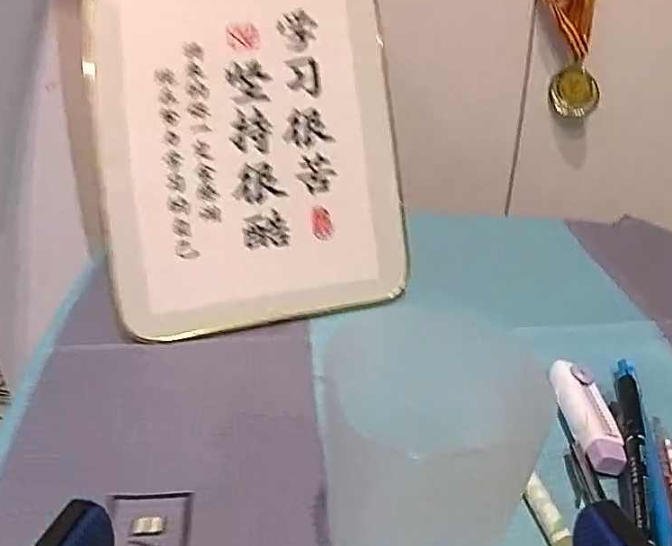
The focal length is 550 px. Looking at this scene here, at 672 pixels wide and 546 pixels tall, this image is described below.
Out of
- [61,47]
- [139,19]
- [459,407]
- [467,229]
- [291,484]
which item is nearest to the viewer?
[459,407]

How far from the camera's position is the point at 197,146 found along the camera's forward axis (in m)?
0.327

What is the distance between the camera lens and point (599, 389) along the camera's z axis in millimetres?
300

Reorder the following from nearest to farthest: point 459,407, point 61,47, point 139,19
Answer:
point 459,407
point 139,19
point 61,47

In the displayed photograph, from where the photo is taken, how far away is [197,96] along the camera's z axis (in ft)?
1.066

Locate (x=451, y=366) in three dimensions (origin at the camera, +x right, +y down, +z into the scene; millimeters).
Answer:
(41, 33, 192)

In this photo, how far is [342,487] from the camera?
0.534 ft

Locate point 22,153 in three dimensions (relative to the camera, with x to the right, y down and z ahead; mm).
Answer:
(-392, -163, 606)

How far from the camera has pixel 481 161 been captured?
0.665 m

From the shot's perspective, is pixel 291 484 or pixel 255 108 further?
pixel 255 108

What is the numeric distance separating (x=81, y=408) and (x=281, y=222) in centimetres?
16.5

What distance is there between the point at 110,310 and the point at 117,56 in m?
0.170

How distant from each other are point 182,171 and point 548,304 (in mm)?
267

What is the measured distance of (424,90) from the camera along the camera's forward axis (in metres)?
0.625

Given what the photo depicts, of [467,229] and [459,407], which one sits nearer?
[459,407]

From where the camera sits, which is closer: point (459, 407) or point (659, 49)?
point (459, 407)

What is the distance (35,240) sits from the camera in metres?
0.665

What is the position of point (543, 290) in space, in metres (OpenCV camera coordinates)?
(0.157, 0.011, 0.397)

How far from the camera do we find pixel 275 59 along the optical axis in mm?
338

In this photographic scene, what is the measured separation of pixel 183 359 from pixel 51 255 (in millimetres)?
469

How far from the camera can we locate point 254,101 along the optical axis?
0.336m

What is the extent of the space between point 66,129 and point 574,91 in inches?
23.89

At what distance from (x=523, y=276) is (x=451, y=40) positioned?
0.328 meters
